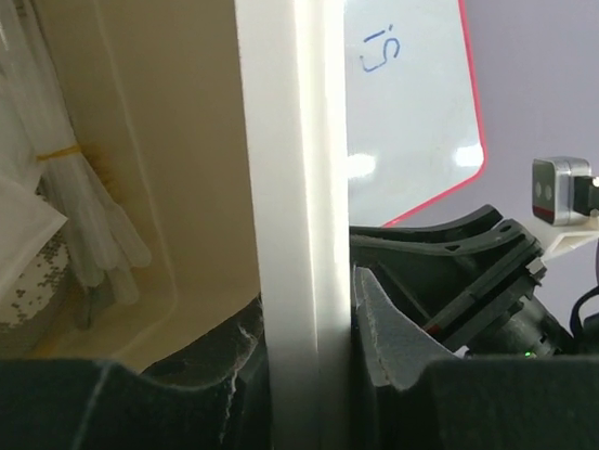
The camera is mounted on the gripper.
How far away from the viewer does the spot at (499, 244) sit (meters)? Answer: 0.256
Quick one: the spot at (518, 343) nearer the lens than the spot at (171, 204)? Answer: yes
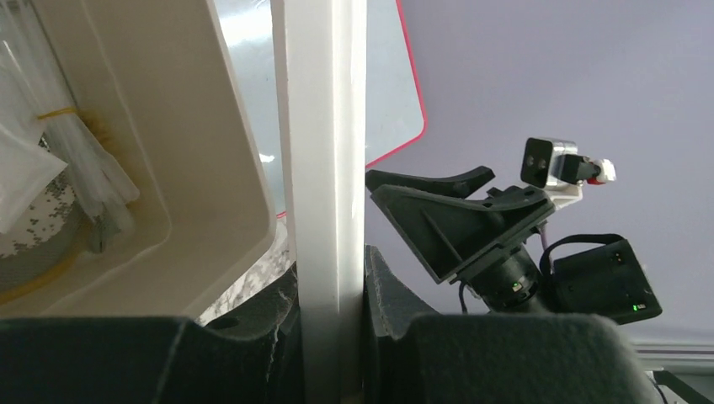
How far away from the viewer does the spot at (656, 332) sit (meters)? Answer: 0.736
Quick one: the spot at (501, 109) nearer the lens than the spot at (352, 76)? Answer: no
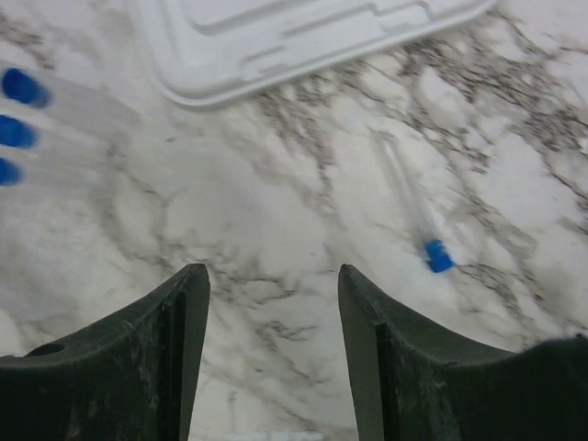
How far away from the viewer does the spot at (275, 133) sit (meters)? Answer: 0.240
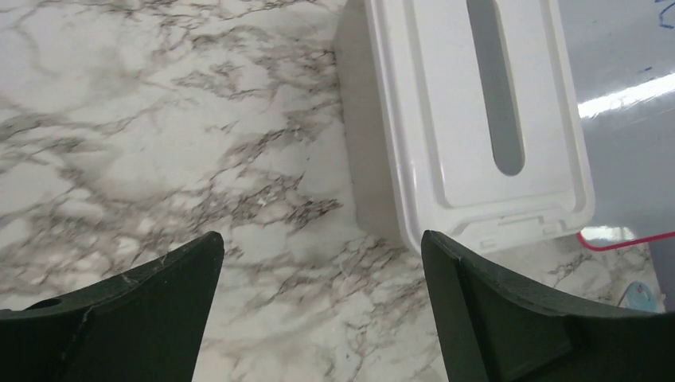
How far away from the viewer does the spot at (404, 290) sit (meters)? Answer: 0.419
